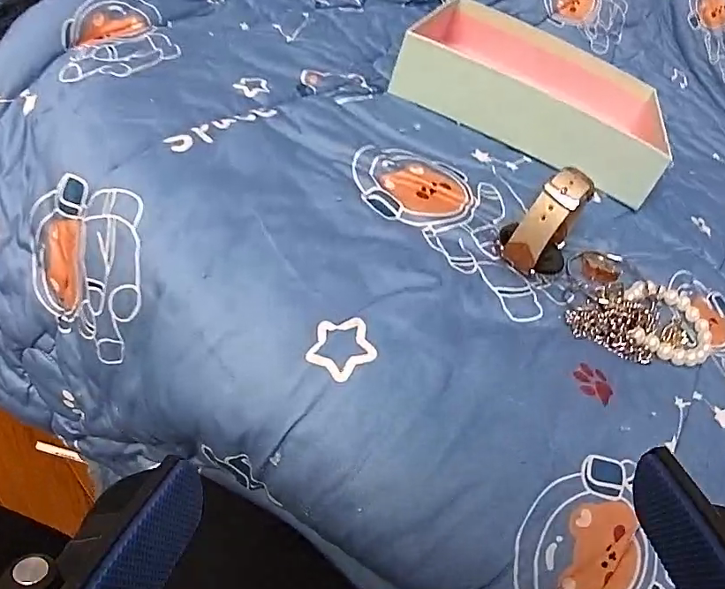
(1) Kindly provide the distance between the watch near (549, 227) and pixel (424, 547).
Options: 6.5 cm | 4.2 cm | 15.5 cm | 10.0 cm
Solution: 15.5 cm
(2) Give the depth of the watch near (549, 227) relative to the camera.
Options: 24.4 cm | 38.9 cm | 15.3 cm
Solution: 24.4 cm
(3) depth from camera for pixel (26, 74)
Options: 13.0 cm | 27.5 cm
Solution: 27.5 cm
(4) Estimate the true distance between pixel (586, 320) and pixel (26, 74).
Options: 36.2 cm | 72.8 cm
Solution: 36.2 cm
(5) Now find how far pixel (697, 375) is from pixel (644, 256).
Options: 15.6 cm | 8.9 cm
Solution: 8.9 cm
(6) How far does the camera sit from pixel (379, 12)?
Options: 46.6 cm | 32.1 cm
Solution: 46.6 cm
